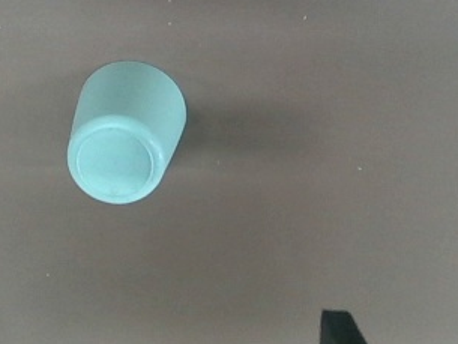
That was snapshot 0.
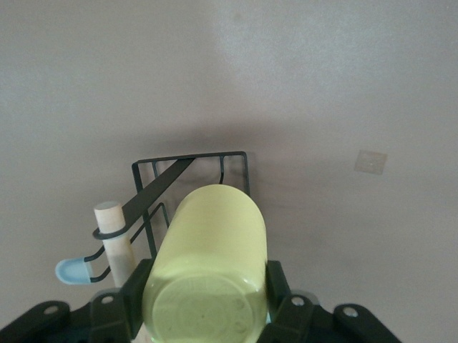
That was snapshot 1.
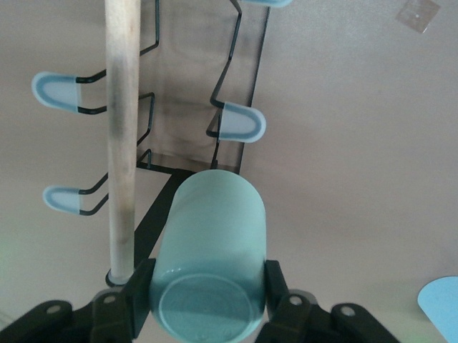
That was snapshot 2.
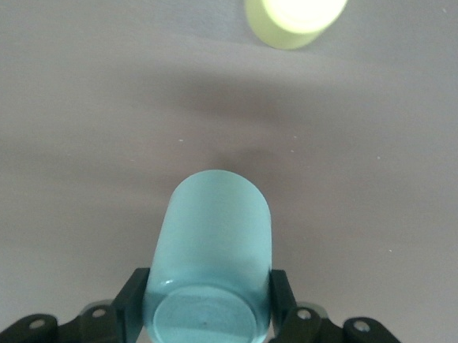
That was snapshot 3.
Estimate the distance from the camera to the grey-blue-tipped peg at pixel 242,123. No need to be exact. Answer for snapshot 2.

149 millimeters

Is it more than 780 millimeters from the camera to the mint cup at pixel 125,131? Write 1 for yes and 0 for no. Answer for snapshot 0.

0

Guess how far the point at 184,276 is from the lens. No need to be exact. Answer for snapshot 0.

469 millimeters

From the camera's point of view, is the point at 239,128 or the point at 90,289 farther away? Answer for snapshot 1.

the point at 90,289

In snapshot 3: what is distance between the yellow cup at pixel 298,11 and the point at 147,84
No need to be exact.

163 millimeters

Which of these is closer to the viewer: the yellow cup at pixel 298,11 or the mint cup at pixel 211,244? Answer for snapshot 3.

the mint cup

